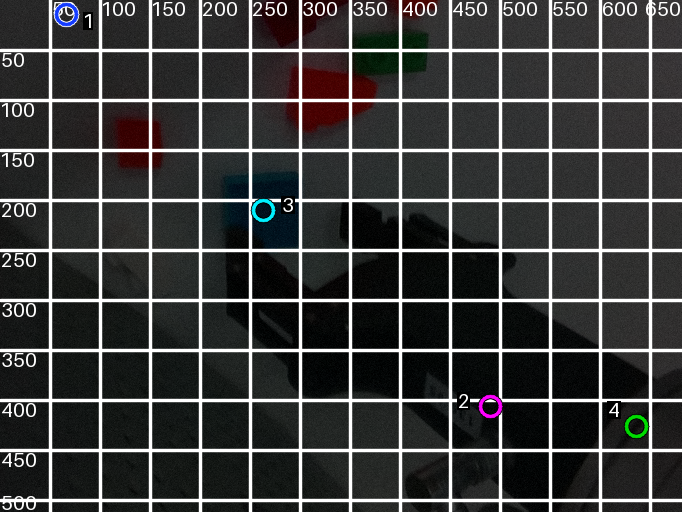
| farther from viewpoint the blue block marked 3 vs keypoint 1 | blue block marked 3 |
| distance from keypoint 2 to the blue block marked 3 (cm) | 13.6 |
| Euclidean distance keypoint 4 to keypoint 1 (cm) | 21.8 |
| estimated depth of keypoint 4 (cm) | 16.3 |
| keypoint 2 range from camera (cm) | 18.6 |
